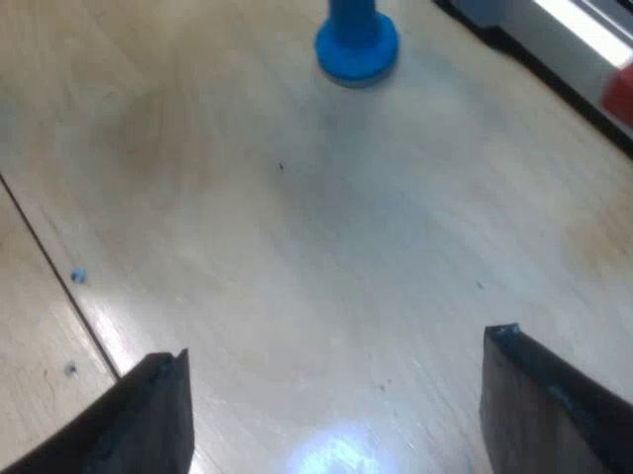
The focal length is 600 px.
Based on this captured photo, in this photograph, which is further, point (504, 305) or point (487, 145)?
point (487, 145)

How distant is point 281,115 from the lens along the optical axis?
1.203ft

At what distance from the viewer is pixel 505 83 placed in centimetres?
35.8

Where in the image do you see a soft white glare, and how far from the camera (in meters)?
(331, 449), 0.291 meters

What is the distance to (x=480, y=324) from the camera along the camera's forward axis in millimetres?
307

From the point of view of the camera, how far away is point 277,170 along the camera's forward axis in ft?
1.156

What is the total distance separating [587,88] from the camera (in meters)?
0.314

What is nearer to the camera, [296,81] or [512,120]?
[512,120]

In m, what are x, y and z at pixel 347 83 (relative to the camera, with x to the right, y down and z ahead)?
(0.013, -0.099, 0.364)

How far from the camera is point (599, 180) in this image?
32.9 cm

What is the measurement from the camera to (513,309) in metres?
0.308

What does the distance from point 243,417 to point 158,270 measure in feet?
0.313

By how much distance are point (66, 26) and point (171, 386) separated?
38.6 cm

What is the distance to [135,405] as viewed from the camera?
87mm

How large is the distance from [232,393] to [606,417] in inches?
9.74

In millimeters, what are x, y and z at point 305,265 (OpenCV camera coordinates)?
(-11, 9, 329)

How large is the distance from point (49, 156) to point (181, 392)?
0.314 metres
